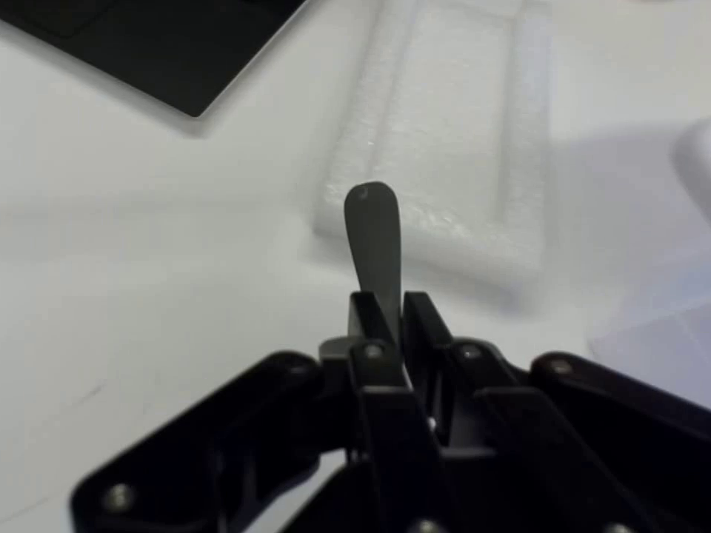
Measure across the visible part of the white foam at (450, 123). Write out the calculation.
Real size ≈ 11.6 cm
Edge pixels: (356, 93), (547, 154)
Size in the image = √((547 − 356)² + (154 − 93)²) = 201 px
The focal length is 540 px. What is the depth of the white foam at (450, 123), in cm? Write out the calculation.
Distance from the camera = focal length × real size ÷ size in the image = 540 × 11.6 ÷ 201 = 31.2 cm
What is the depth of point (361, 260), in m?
0.185
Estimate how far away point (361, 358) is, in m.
0.125
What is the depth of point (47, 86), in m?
0.320
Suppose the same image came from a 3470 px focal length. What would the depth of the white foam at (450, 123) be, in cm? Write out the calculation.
Distance from the camera = focal length × real size ÷ size in the image = 3470 × 11.6 ÷ 201 = 200.3 cm
